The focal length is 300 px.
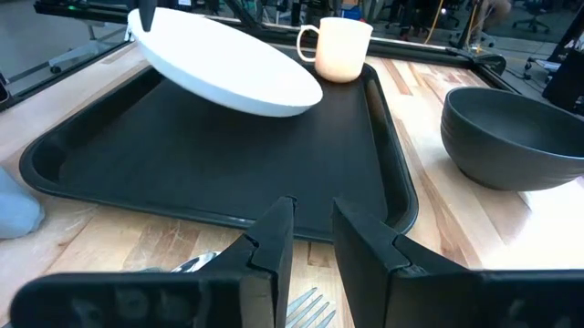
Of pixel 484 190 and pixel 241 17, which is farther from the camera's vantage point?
pixel 241 17

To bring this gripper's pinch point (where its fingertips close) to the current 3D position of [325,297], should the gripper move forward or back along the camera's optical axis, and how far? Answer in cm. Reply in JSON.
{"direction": "forward", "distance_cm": 10.8}

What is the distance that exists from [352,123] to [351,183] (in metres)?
0.128

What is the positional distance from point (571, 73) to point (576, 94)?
219mm

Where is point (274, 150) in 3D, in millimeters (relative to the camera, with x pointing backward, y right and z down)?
(-345, -17, -13)

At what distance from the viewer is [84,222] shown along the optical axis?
0.242 meters

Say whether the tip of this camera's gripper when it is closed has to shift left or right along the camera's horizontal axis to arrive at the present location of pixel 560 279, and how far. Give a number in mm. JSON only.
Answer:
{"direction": "right", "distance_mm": 22}

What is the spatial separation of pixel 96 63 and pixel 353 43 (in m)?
0.420

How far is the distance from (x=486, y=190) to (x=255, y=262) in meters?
0.351

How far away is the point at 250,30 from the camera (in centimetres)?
67.3

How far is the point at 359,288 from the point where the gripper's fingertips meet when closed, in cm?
3.4

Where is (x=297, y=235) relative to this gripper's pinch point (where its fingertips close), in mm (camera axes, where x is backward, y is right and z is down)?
(-120, -4, 38)

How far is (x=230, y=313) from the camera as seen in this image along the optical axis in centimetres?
3.4

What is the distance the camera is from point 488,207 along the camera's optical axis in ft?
1.011

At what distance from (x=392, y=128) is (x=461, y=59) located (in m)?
0.446

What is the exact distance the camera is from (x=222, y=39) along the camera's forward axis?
1.504 ft

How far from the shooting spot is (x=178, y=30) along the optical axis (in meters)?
0.412

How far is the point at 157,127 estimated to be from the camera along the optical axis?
0.357 meters

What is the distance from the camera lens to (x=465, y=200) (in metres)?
0.313

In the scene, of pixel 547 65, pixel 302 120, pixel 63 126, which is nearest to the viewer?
pixel 63 126

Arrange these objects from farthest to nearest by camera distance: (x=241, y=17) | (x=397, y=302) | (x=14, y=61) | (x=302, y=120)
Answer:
(x=14, y=61)
(x=241, y=17)
(x=302, y=120)
(x=397, y=302)

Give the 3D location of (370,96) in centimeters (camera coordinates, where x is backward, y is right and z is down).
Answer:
(-47.8, 13.0, -10.7)

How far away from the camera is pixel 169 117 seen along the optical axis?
1.236ft

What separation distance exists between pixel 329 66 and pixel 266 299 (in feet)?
1.625

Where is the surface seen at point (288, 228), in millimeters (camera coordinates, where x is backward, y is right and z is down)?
(-80, 0, 18)

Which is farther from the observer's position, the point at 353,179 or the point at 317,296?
the point at 353,179
